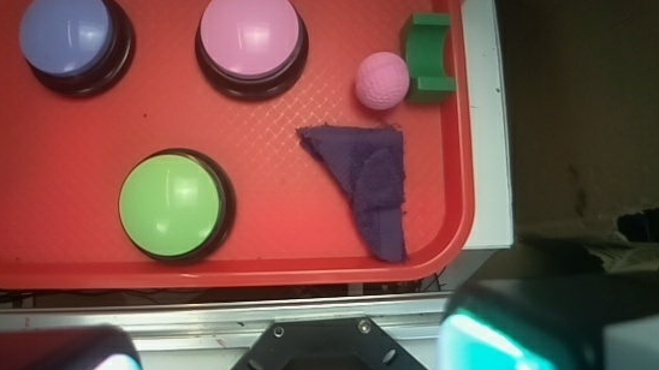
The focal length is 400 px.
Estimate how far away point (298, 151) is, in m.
0.322
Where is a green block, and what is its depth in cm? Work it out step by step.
Location: (425, 33)
Endpoints: (424, 14), (432, 102)
Size in pixels = √((432 - 424)² + (102 - 14)²) = 88 px
True size ≈ 6.8 cm
Depth = focal length × true size / size in pixels = 400 × 6.8 / 88 = 30.9 cm
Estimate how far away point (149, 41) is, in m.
0.328
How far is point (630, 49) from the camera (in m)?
0.257
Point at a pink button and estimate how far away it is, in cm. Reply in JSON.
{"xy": [248, 28], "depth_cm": 29.2}
